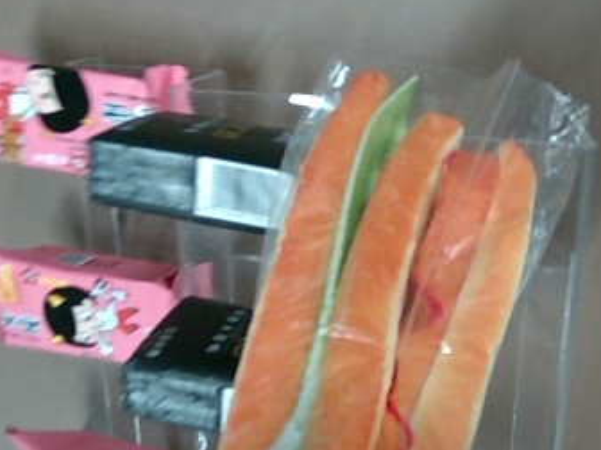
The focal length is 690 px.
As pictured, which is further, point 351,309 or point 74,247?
point 74,247

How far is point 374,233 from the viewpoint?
141 mm

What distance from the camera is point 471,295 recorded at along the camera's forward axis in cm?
13.5

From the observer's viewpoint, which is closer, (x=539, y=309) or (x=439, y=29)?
(x=439, y=29)

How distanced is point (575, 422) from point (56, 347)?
0.282 meters

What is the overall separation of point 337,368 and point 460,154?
61mm

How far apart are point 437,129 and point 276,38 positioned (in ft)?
0.709

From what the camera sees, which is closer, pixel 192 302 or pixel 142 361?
pixel 142 361

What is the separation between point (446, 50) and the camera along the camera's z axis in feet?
1.094

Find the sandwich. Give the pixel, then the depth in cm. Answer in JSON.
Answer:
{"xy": [380, 316], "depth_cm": 13.0}

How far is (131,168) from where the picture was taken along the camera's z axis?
0.781 ft

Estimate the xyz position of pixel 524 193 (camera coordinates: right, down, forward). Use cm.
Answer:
(5.0, -0.7, 14.8)

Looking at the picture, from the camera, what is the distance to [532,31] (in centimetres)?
31.9

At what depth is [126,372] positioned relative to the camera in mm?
264

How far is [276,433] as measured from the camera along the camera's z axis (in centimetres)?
12.1

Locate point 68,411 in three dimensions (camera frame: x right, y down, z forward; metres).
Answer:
(-0.147, 0.121, 0.474)

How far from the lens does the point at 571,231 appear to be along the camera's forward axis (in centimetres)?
34.1

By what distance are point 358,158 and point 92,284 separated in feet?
0.768
